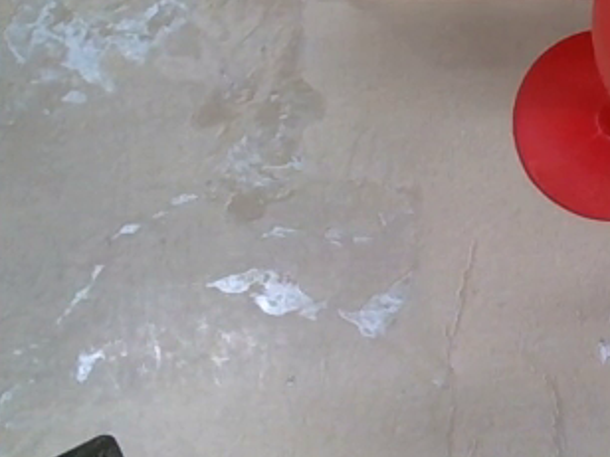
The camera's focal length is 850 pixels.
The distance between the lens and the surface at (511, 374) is thirty-one centimetres.
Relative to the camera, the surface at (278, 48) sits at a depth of thirty-three centimetres.
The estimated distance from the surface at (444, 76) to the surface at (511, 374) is twelve centimetres.
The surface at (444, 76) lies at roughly thirty-three centimetres from the camera.
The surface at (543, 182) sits thirty-two centimetres from the camera.
